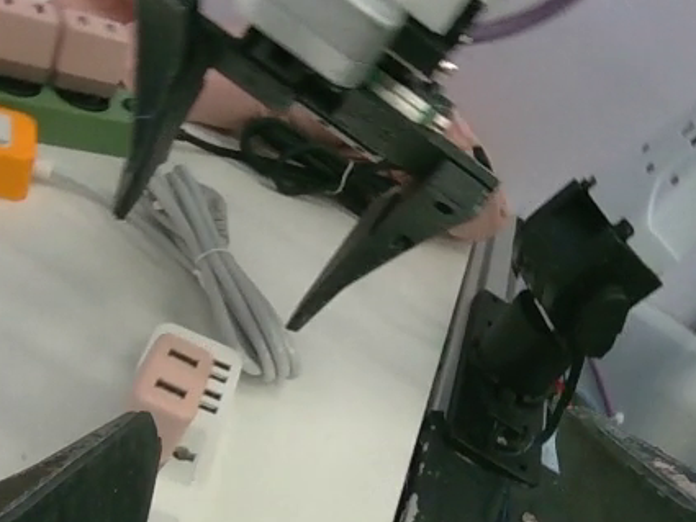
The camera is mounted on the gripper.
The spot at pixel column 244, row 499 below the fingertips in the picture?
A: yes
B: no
A

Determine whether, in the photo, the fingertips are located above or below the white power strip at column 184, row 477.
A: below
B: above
B

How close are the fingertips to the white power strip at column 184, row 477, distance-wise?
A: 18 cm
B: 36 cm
A

